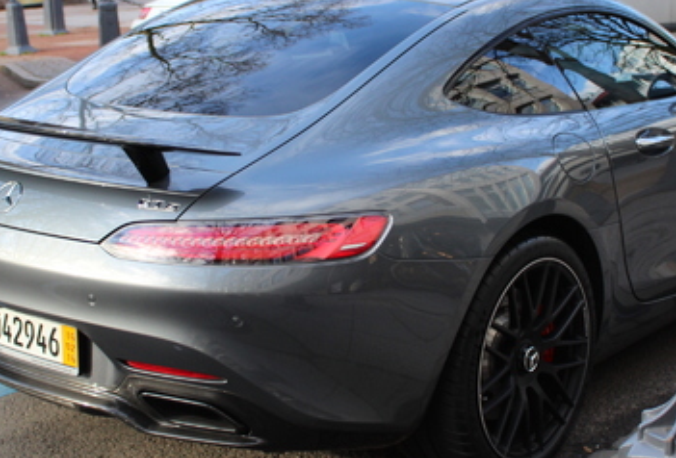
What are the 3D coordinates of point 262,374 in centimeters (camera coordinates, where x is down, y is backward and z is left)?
(36, -317, 19)

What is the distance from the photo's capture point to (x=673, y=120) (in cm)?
445

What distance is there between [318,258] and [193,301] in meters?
0.33

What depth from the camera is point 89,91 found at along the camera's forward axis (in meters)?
4.17

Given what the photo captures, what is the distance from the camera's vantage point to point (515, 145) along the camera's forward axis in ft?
12.3

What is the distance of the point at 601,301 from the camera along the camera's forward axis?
410 centimetres

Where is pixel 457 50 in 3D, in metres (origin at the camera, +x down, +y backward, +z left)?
(-0.55, -3.93, -0.37)

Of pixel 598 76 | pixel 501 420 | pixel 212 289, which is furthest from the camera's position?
pixel 598 76

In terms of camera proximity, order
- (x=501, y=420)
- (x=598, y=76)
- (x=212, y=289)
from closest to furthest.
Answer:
(x=212, y=289), (x=501, y=420), (x=598, y=76)

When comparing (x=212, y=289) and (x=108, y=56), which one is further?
(x=108, y=56)

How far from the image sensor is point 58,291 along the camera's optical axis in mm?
3319

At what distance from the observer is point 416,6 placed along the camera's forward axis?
418 cm

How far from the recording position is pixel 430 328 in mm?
3364

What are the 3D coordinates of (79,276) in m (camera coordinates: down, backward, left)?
(0.12, -3.27, 0.67)

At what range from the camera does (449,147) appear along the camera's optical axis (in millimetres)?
3602

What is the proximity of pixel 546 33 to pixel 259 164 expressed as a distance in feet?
4.54

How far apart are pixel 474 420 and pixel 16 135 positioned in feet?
5.27

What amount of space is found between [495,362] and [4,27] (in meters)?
19.4

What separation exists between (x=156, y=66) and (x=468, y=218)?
4.23ft

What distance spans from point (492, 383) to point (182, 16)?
190cm

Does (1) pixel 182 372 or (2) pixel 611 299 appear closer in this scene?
(1) pixel 182 372

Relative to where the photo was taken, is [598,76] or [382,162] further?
[598,76]

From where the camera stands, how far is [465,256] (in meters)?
3.43
